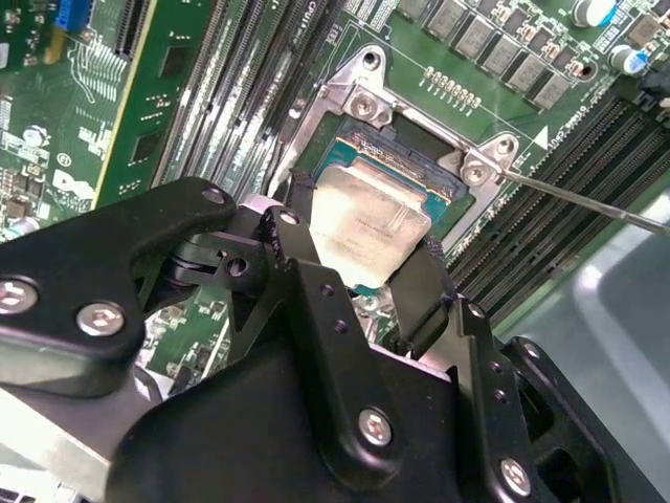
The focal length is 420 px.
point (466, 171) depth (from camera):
14.6 cm
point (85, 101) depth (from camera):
14.4 cm
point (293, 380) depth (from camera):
7.1 cm
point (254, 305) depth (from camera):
10.8 cm
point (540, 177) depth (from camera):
14.9 cm
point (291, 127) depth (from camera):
14.5 cm
